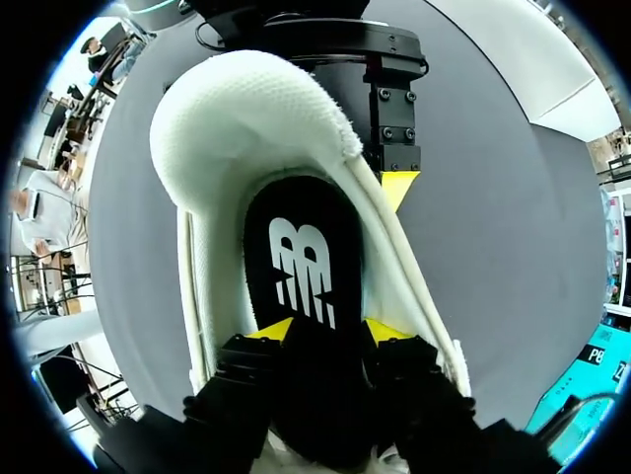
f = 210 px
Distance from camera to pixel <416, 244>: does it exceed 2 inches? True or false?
true

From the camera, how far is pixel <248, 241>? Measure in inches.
3.9 inches

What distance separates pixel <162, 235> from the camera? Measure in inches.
5.7 inches

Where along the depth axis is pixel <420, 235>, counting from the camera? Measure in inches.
5.3 inches

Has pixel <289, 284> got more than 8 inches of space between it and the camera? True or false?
false

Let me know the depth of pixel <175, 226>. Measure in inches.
5.7 inches

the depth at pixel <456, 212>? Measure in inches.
5.2 inches

